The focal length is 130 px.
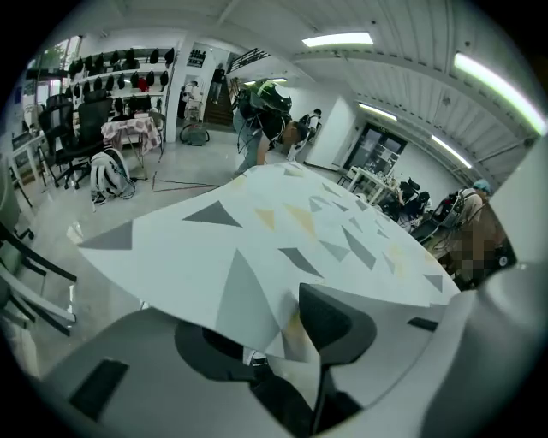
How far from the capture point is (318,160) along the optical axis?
167.50 inches

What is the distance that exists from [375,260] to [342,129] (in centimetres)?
526.8

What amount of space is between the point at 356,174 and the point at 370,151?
157.78 inches

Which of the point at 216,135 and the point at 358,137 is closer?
the point at 216,135

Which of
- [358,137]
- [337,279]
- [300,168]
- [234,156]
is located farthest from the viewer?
[358,137]

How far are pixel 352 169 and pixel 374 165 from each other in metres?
0.51

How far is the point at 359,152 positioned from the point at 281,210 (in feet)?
21.75

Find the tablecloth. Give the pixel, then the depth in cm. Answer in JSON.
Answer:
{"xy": [282, 223], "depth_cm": 18.9}

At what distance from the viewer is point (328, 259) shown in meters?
0.17

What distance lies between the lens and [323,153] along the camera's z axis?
411.8cm

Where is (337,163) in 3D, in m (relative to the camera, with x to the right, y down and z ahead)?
(2.683, -2.449, 5.065)

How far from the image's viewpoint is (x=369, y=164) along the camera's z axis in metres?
2.15

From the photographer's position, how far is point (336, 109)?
3.01m

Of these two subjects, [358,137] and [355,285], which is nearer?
[355,285]

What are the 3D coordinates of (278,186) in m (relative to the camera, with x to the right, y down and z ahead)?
(0.006, -0.078, 0.289)

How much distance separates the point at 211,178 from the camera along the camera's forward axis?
161.6 cm

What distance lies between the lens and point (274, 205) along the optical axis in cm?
21.7

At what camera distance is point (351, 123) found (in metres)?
3.73
